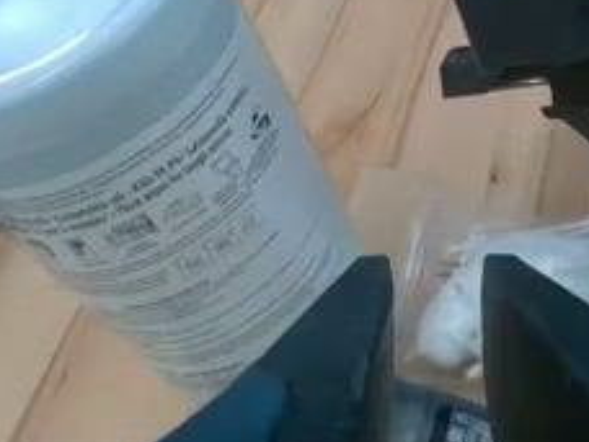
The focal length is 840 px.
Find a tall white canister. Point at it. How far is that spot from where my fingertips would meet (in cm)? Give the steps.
Where the fingertips would meet: pixel (447, 294), depth ≈ 11.0 cm
Tall white canister: pixel (120, 127), depth ≈ 22.5 cm
Ahead = object depth − fingertip depth = 22.5 − 11.0 = 11.5 cm
Right of the fingertips ≈ -7.7 cm
Down from the fingertips ≈ -2.4 cm
Straight-line distance = √(ahead² + right² + down²) = √(11.5² + (-7.7)² + (-2.4)²) = 14.0 cm
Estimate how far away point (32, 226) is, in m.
0.24
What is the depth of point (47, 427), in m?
0.40
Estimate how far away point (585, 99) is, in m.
0.31
